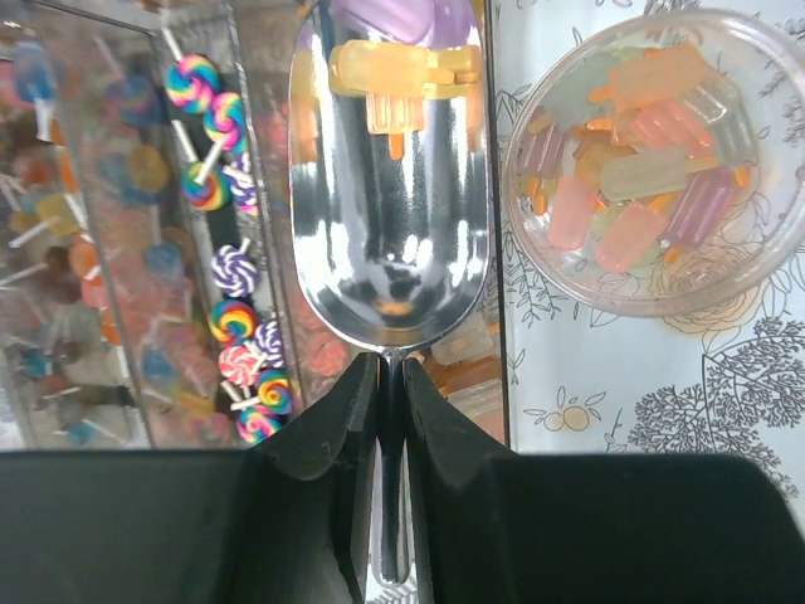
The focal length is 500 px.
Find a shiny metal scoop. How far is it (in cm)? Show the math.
Location: (390, 232)
Edges: (304, 294), (480, 289)
Size in the image = sqrt((480 - 304)**2 + (294 - 289)**2) = 176 px
Real size ~ 5.1 cm
Depth = focal length * real size / size in the image = 500 * 5.1 / 176 = 14.5 cm
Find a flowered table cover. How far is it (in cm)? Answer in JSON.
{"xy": [708, 380], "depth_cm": 20.4}
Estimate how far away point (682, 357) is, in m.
0.205
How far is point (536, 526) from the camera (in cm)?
3.1
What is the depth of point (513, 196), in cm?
20.3
